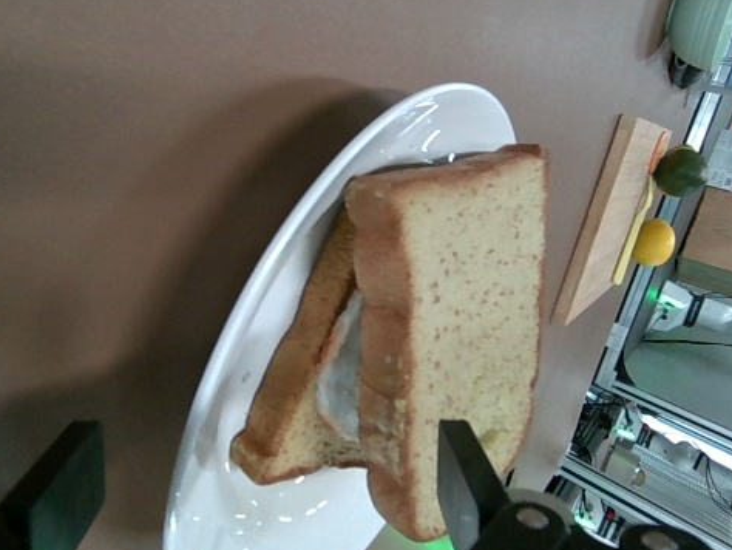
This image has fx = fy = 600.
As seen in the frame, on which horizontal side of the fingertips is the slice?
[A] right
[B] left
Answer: A
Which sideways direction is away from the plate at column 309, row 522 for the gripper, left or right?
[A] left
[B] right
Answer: A
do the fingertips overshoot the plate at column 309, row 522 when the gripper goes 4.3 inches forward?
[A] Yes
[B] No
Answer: A
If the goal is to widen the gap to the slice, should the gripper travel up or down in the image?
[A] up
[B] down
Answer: B
